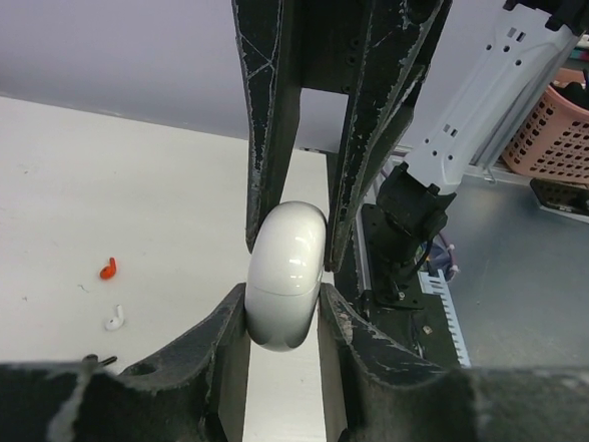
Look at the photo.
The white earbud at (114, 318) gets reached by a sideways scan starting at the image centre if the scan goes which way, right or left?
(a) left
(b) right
(a)

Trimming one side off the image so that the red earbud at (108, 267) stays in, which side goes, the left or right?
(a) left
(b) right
(b)

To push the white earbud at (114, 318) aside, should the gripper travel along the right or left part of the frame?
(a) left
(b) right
(a)

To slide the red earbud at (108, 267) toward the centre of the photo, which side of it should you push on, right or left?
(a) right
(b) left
(b)

